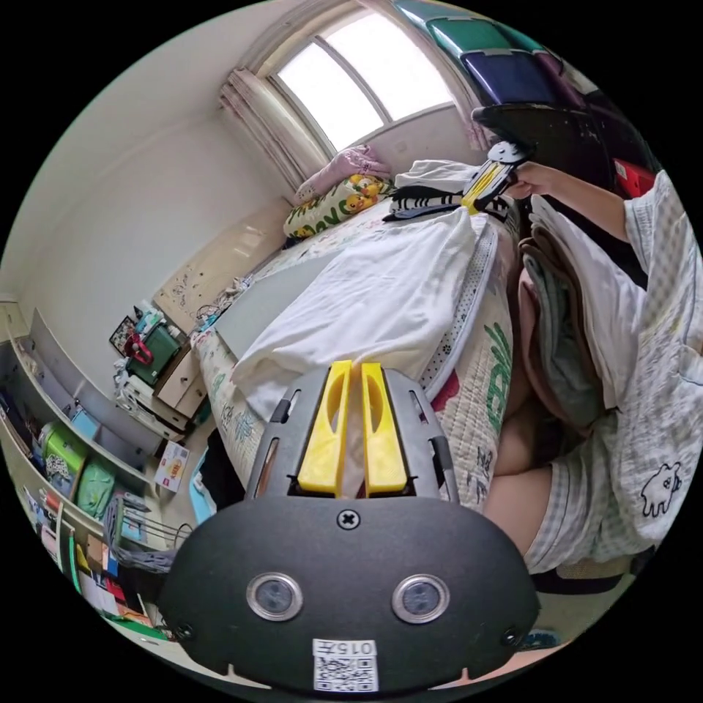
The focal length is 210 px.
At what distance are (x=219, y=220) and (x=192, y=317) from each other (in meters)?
1.60

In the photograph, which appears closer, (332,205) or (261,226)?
(332,205)

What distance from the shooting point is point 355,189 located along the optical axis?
1.69 metres

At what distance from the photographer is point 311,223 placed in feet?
7.23

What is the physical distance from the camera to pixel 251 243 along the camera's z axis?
2.81 meters

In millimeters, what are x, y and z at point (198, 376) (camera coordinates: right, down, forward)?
(-1906, 211, 2106)

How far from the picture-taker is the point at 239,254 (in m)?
2.73

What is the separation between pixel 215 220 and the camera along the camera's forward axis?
2.36m

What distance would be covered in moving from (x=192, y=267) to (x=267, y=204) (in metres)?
1.67

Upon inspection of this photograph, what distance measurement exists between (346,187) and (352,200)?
0.613 feet

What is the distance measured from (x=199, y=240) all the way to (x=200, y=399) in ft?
7.71

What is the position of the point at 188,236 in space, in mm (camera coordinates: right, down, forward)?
(-2479, -1850, 2159)

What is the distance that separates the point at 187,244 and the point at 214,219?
1.885 ft

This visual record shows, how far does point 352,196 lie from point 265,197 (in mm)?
2178

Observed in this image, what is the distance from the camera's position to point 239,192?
244.2 cm

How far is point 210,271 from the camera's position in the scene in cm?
250.3

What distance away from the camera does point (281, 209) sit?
297.5 centimetres

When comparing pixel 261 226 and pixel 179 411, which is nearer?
pixel 179 411

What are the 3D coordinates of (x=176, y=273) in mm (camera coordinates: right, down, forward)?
(-2594, -1252, 2184)

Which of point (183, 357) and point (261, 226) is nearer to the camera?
point (183, 357)

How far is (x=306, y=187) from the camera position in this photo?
2136mm
